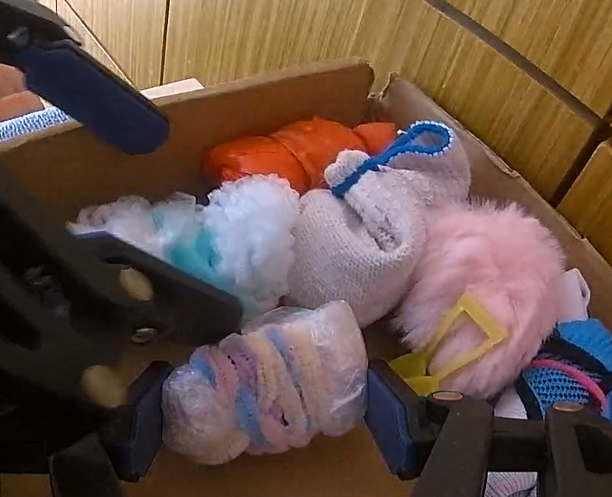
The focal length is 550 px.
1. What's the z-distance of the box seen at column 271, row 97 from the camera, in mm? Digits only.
217
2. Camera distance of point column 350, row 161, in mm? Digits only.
185
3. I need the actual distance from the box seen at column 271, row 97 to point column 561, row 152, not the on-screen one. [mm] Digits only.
120
